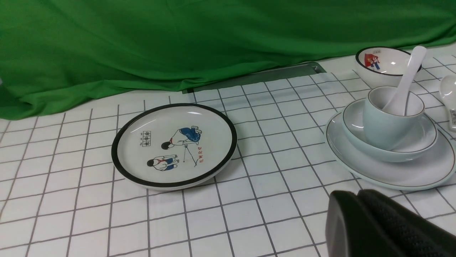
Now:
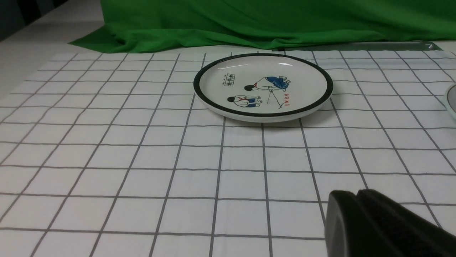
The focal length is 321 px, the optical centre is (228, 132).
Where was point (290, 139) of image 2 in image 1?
[207, 199]
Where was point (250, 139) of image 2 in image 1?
[173, 206]
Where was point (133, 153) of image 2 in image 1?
[65, 247]
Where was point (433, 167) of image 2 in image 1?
[317, 206]
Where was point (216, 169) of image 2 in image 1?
[145, 248]
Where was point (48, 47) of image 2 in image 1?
out of view
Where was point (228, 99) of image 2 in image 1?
[147, 163]
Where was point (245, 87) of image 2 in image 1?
[162, 146]
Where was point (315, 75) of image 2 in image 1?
[221, 125]
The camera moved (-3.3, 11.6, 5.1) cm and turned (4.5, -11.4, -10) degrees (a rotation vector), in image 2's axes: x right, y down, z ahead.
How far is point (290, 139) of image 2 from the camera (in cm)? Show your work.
In image 1: (207, 199)
Lens distortion: small
With the camera's turn undone = (207, 199) rotated by (-4.5, 11.4, 10) degrees = (257, 227)
Disparity in y = 227 - 139 = 88 px
Pixels from centre = 227 - 132 = 95 px
Depth = (focal length * move down - pixels from centre * move ahead) / disparity = (321 * 11.6 - 95 * 5.1) / 88 = (3723.6 - 484.5) / 88 = 3239.1 / 88 = 36.8 cm
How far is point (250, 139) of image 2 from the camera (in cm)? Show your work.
In image 1: (173, 206)
Lens distortion: small
With the camera's turn undone = (173, 206) rotated by (-4.5, 11.4, 10) degrees = (222, 226)
Disparity in y = 226 - 139 = 87 px
Pixels from centre = 226 - 132 = 94 px
Depth = (focal length * move down - pixels from centre * move ahead) / disparity = (321 * 11.6 - 94 * 5.1) / 87 = (3723.6 - 479.4) / 87 = 3244.2 / 87 = 37.3 cm
